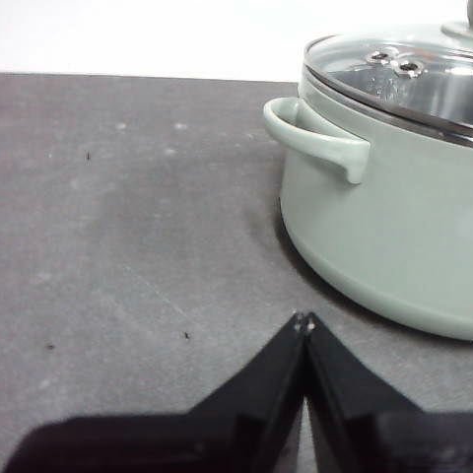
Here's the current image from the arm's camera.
| gripper centering move for the pot seen at (446, 186) | 7 cm right, 2 cm up |
| the pot seen at (446, 186) ahead of fingertips along the gripper's pointing direction | 10 cm |
